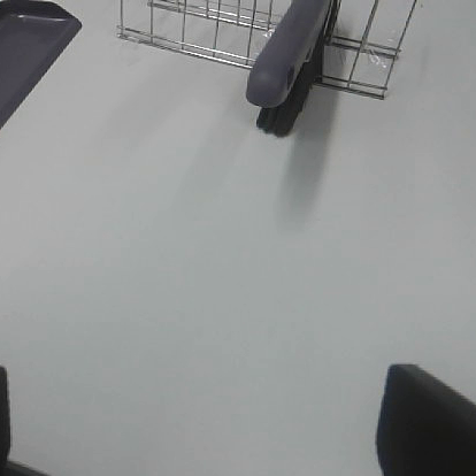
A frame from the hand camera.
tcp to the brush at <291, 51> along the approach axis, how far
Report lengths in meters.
Approx. 0.340 m.
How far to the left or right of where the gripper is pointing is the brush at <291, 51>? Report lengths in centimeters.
7.7 cm to the right, approximately.
